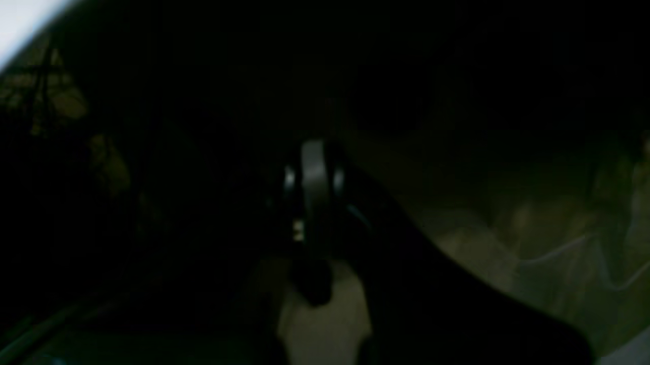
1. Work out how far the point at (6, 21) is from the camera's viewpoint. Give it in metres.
0.089
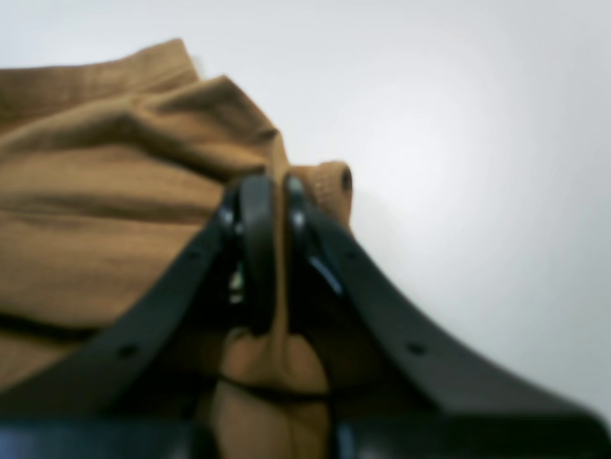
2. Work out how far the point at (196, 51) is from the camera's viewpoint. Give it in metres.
0.170
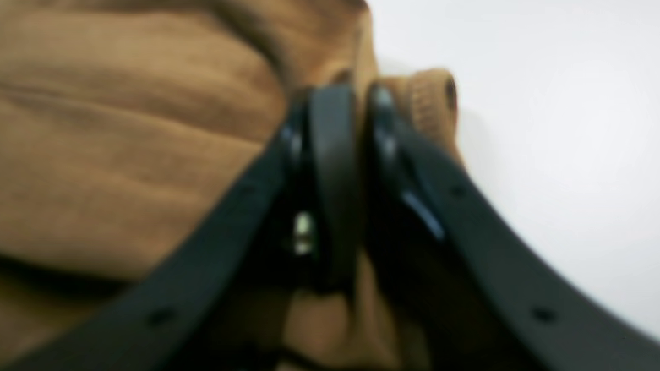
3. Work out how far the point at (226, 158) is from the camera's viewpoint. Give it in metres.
0.133
